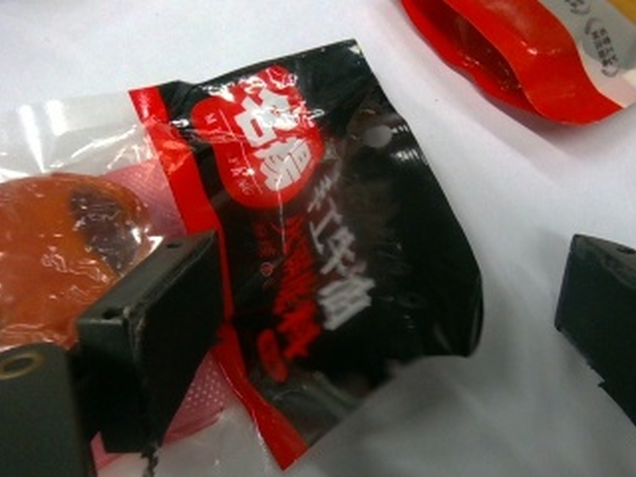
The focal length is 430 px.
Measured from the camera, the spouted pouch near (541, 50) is 0.111 metres away.
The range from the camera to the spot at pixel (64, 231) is 0.097 metres.
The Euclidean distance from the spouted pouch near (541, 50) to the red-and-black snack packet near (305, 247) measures 0.083 metres.
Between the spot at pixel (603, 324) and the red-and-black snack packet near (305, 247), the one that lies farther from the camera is the red-and-black snack packet near (305, 247).
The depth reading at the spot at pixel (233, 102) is 0.116 metres.
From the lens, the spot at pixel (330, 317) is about 0.088 metres away.
